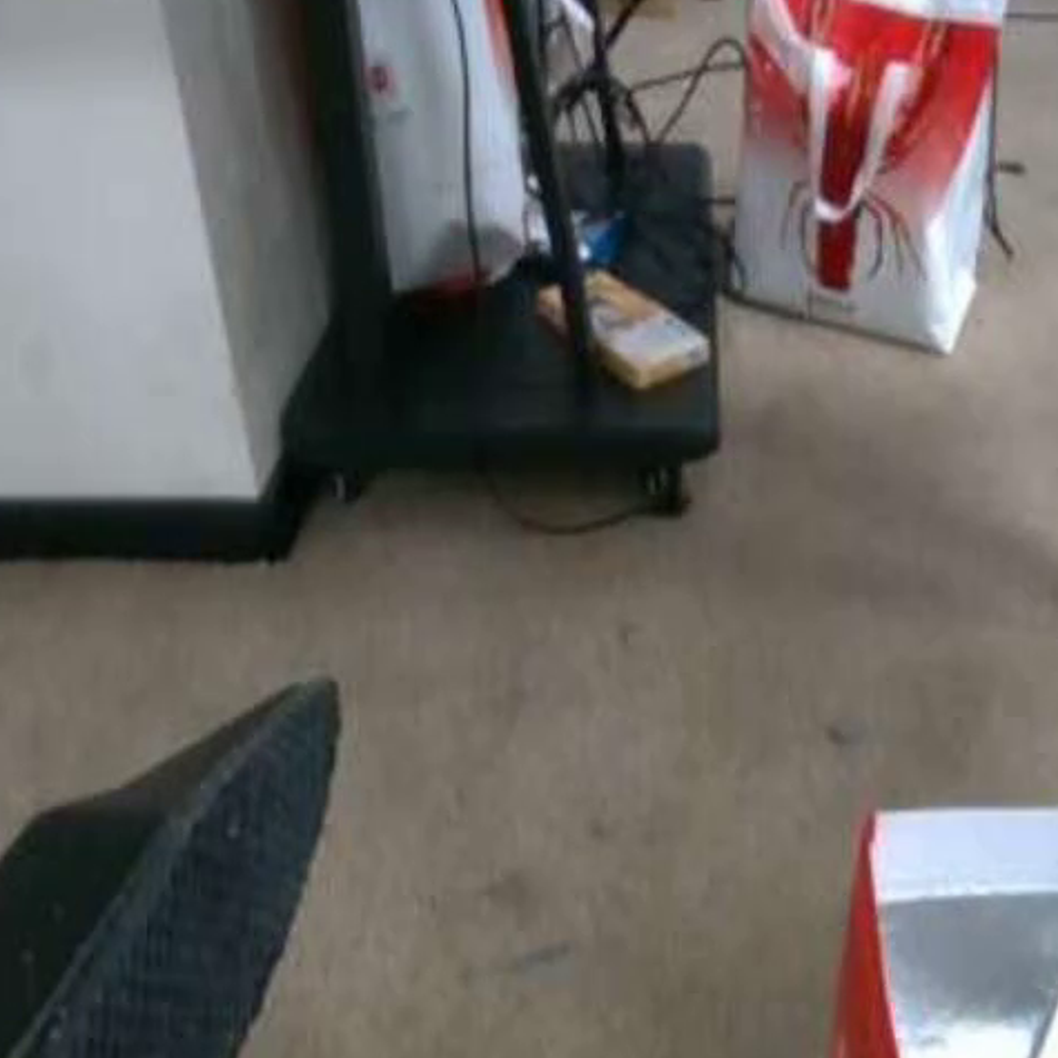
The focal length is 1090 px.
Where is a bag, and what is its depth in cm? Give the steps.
Pixel: (872, 65)
Opposite edges: (744, 132), (990, 157)
Size in pixels = √((990 - 744)² + (157 - 132)²) = 247 px
Actual size ≈ 28.9 cm
Depth = focal length · actual size / size in pixels = 1090 · 28.9 / 247 = 127.5 cm
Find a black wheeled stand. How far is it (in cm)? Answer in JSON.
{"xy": [417, 381], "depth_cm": 106.9}
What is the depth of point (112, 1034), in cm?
7.4
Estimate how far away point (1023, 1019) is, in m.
0.41
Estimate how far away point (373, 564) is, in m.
1.00
